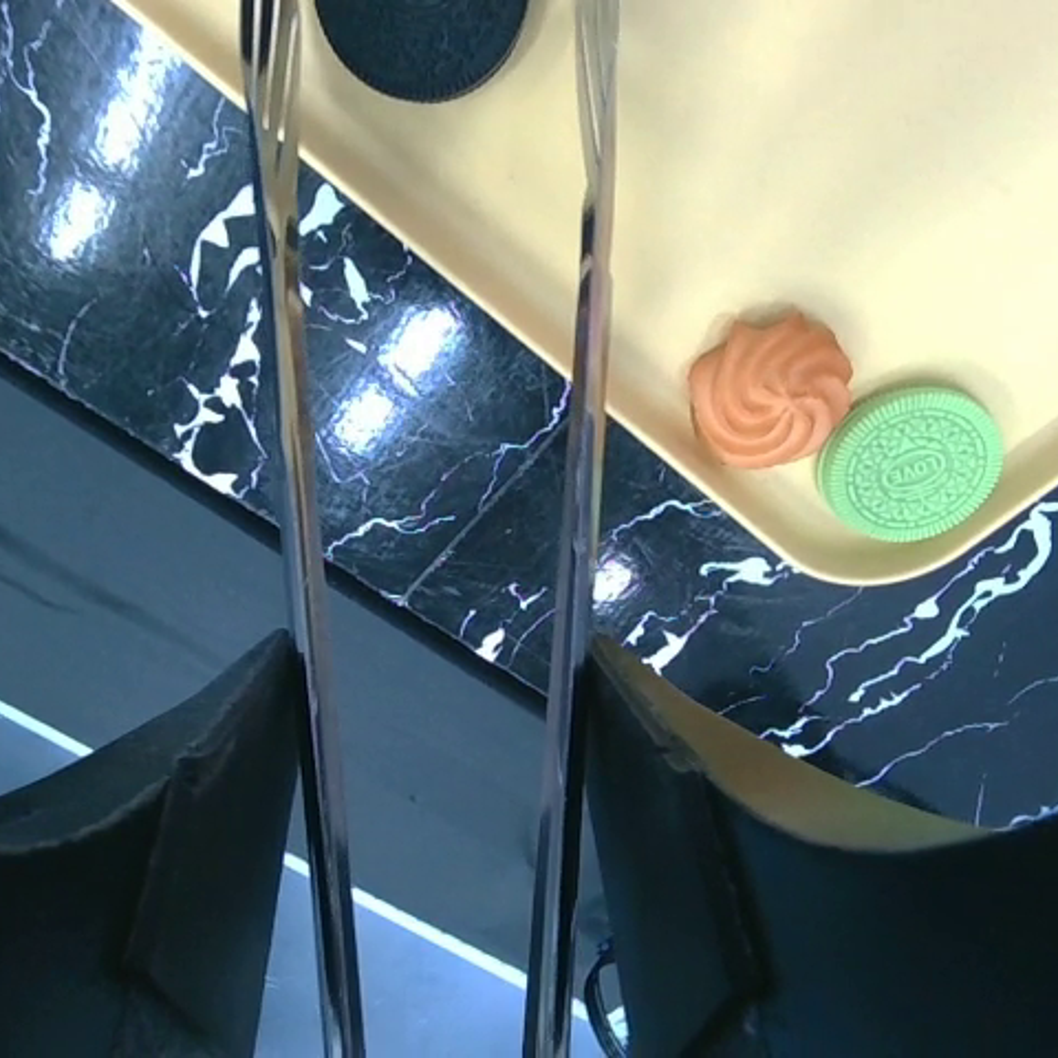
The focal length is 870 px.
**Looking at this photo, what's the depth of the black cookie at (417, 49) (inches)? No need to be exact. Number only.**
7

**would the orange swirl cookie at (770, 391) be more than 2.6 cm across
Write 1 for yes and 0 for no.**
1

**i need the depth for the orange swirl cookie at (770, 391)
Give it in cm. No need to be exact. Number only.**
22

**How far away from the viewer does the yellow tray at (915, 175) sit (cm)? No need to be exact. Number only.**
20

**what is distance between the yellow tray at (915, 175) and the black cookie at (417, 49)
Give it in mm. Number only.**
119

